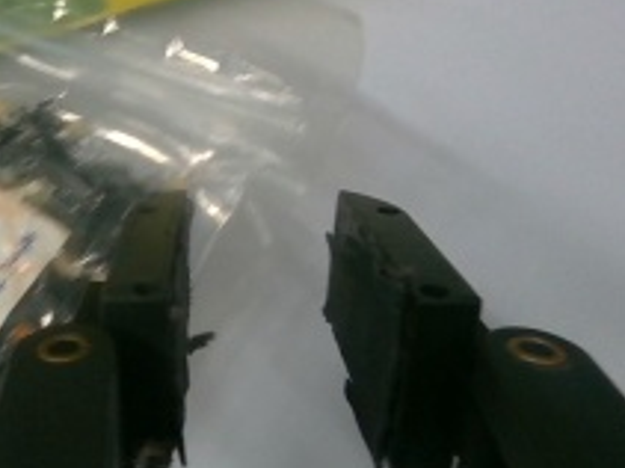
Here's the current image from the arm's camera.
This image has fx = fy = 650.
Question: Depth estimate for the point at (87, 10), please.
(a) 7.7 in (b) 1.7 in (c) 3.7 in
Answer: (a) 7.7 in

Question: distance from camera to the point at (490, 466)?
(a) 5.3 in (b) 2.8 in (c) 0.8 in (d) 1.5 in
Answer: (b) 2.8 in

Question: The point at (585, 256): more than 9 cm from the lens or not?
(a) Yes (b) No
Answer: (a) Yes

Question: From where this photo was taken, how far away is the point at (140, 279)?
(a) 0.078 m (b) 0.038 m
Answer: (a) 0.078 m

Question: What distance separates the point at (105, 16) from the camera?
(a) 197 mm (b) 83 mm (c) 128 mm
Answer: (a) 197 mm

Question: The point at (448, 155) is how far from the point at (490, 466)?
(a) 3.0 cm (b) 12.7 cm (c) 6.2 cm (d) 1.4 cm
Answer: (b) 12.7 cm

